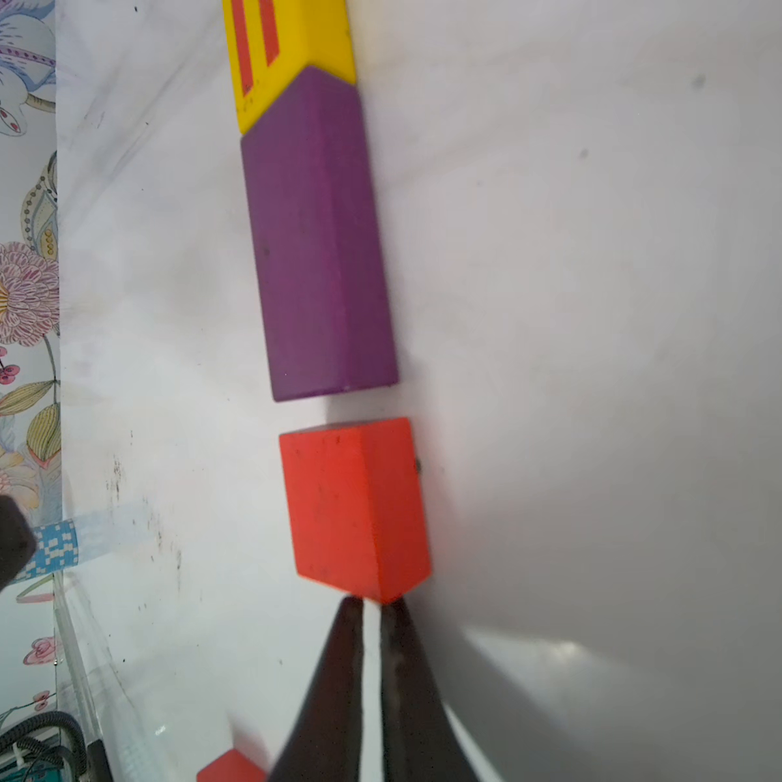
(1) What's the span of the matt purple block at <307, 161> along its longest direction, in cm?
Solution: 5.6 cm
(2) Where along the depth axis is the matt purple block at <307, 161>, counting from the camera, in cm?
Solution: 8.3 cm
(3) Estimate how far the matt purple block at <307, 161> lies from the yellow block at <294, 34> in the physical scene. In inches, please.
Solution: 0.9 in
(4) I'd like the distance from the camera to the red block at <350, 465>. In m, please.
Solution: 0.079 m
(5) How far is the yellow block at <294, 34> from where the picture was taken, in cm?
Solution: 8.3 cm
